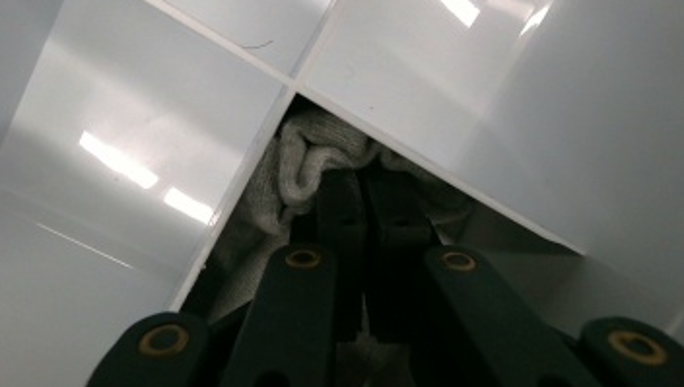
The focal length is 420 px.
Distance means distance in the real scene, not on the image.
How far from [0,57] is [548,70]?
0.443ft

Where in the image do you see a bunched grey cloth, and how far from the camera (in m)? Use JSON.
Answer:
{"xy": [302, 164], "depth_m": 0.096}

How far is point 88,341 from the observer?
0.10m

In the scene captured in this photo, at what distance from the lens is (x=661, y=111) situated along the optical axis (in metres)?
0.08

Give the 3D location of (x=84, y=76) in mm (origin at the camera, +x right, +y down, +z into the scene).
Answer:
(-69, -31, 108)

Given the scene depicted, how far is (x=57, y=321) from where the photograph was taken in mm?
96

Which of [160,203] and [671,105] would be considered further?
[160,203]

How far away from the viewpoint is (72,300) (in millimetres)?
103

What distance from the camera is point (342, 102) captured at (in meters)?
0.12

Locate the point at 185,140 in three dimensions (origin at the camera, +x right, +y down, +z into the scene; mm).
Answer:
(-44, -15, 116)

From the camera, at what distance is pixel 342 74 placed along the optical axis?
0.381ft

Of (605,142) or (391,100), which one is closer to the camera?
(605,142)

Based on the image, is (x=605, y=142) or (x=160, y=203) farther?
(x=160, y=203)

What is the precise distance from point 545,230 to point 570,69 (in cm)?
5.2

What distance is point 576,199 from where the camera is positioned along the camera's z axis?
8.6cm

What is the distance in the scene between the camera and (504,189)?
4.23 inches

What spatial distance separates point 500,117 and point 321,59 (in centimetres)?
5.3
